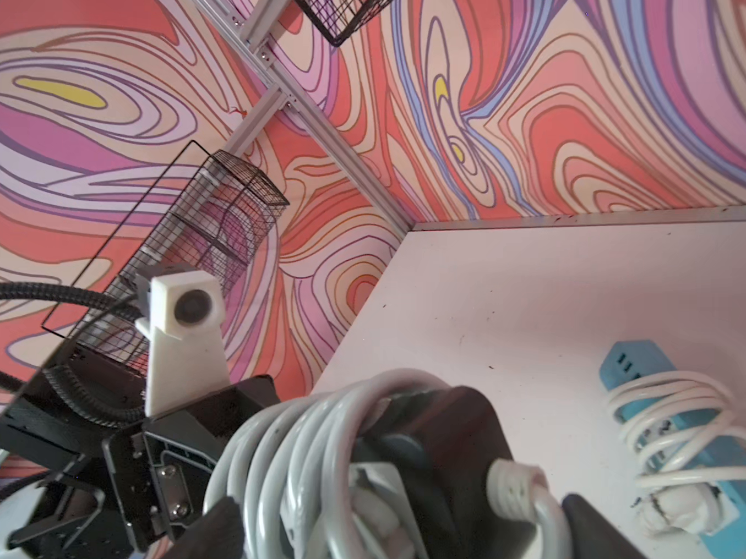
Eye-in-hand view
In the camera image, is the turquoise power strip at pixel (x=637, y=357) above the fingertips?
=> Yes.
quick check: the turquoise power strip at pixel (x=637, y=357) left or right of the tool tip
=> Right.
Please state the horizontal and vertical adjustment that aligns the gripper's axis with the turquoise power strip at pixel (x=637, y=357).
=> Right by 8.2 in; down by 3.8 in.
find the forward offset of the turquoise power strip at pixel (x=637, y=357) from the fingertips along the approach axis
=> Roughly 8.3 in.
